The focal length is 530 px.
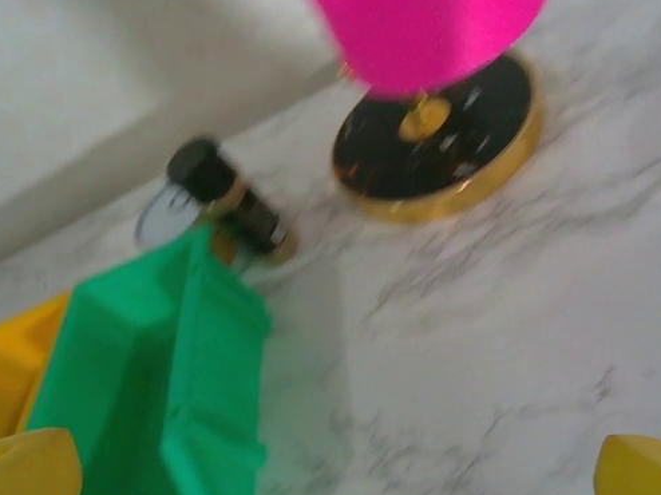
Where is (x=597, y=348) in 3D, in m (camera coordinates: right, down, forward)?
(0.126, 0.048, 0.245)

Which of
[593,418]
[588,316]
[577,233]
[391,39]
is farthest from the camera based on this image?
[577,233]

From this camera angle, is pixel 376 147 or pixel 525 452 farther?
pixel 376 147

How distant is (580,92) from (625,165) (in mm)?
73

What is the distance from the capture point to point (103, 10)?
0.469 m

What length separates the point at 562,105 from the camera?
34.4 centimetres

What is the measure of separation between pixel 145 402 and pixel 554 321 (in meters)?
0.272

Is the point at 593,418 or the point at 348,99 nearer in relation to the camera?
the point at 593,418

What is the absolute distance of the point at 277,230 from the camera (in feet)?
1.262

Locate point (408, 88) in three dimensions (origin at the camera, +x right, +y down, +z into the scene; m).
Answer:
(0.029, -0.058, 0.195)

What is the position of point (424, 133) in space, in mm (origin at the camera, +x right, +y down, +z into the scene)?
(65, -79, 366)

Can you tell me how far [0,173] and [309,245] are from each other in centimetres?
42.6

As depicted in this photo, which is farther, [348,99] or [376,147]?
[348,99]

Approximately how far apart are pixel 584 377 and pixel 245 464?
0.594ft

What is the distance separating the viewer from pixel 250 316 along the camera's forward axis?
34.5cm

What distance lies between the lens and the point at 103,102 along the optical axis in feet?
1.766

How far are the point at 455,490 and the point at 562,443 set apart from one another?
0.053m

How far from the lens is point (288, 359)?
0.339 m

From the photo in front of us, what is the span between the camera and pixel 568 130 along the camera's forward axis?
32.9cm

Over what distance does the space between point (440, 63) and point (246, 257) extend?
253 mm

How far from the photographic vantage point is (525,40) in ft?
1.312

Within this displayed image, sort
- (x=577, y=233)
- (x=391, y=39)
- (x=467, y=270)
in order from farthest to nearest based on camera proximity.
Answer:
(x=467, y=270) > (x=577, y=233) > (x=391, y=39)

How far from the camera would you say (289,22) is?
487mm
